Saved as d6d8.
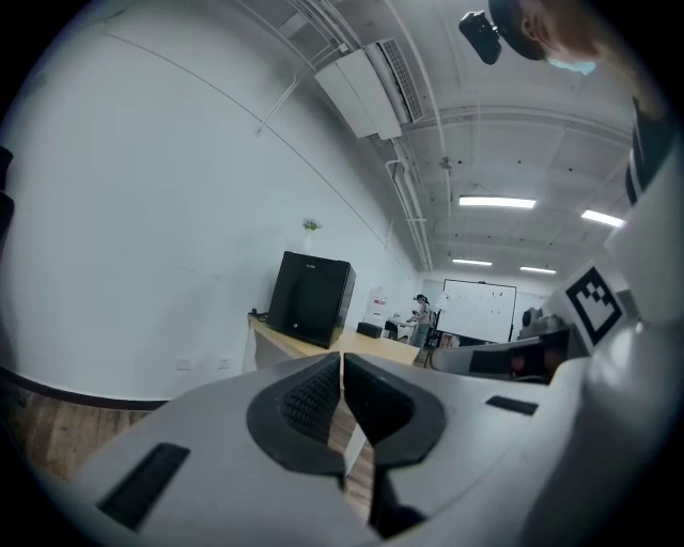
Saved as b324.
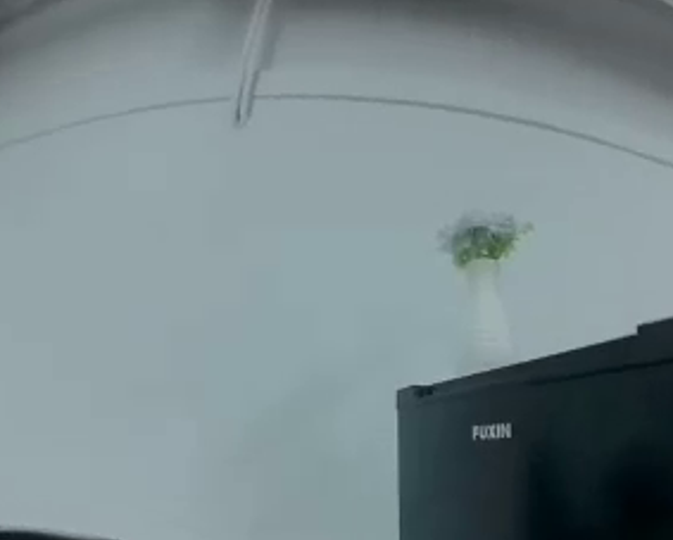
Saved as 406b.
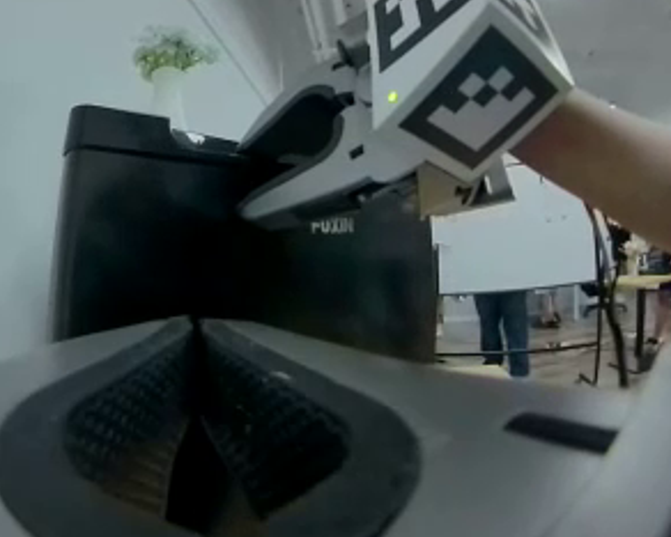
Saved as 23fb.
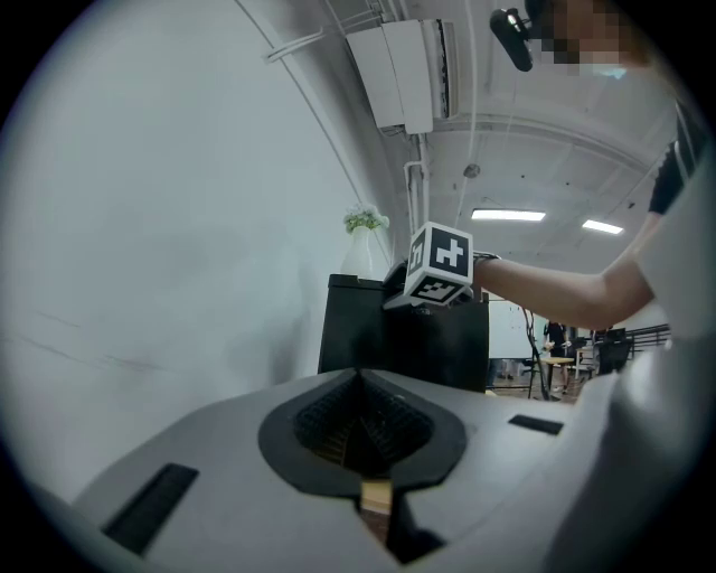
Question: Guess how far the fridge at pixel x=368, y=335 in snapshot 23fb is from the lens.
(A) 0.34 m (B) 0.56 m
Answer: A

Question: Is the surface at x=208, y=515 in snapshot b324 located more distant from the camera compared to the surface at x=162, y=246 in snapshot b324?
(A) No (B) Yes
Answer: A

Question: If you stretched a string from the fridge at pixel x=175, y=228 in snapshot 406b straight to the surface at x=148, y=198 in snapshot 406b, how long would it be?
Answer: 0.03 m

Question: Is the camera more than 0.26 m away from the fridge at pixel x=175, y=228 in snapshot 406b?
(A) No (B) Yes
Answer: A

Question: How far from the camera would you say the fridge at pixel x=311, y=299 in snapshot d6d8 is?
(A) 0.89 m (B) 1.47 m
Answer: A

